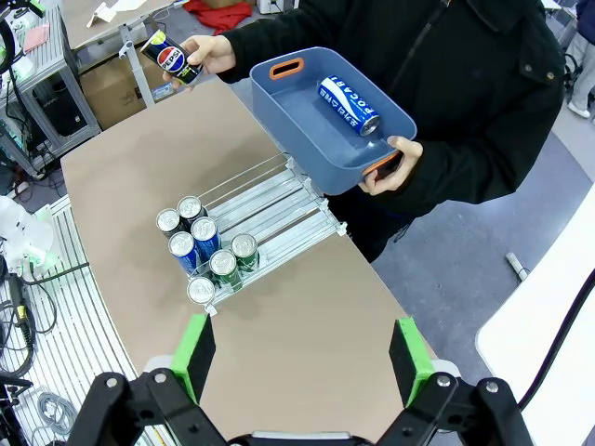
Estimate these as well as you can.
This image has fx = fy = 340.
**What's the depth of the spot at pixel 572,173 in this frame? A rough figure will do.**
About 2.2 m.

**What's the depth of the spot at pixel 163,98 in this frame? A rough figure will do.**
About 2.0 m.

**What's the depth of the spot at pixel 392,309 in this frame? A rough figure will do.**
About 0.7 m.

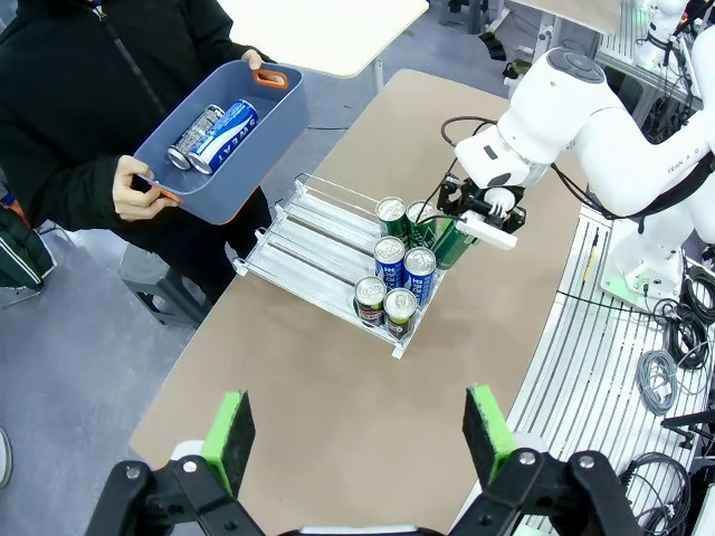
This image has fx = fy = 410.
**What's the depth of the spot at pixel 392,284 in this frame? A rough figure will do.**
About 0.7 m.

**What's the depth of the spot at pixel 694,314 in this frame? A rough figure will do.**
About 0.8 m.

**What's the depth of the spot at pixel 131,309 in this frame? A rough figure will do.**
About 1.8 m.

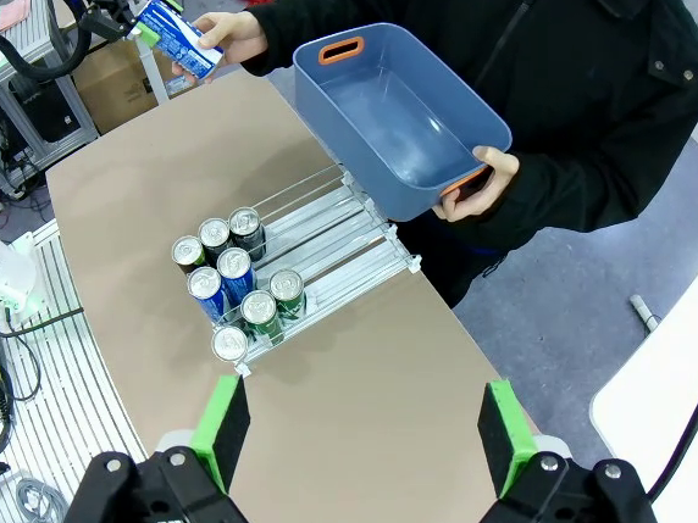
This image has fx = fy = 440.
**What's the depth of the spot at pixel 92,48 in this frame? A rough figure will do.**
About 1.7 m.

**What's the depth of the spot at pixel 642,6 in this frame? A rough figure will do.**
About 0.4 m.

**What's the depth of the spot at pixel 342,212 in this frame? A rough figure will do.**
About 0.9 m.

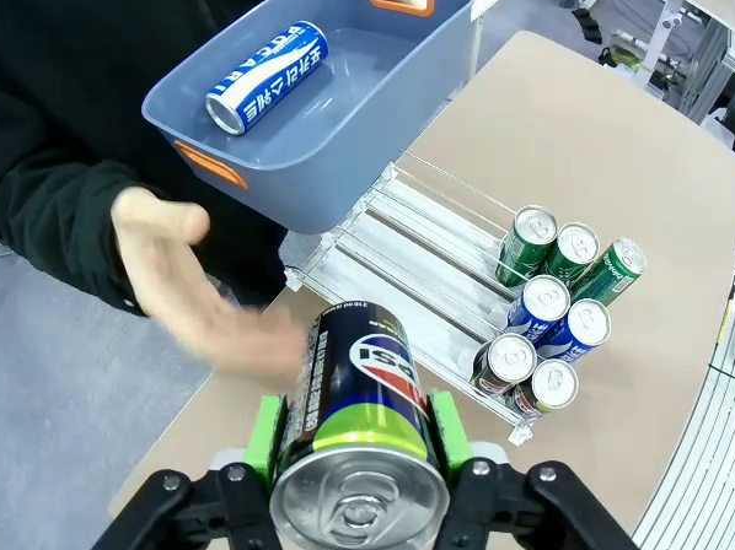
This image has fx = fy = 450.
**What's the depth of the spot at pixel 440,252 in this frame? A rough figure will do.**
About 0.6 m.

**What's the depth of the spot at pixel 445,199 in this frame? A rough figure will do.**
About 0.7 m.

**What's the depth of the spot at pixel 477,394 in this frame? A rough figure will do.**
About 0.5 m.

